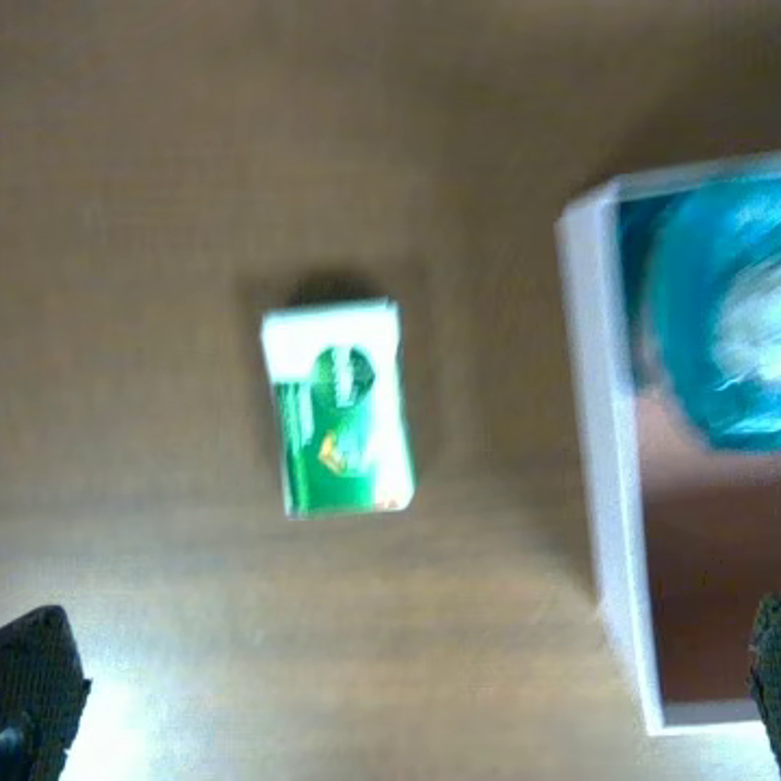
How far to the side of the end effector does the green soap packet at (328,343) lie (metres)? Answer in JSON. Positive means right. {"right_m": -0.040}
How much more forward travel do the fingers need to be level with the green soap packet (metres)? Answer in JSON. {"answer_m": 0.206}
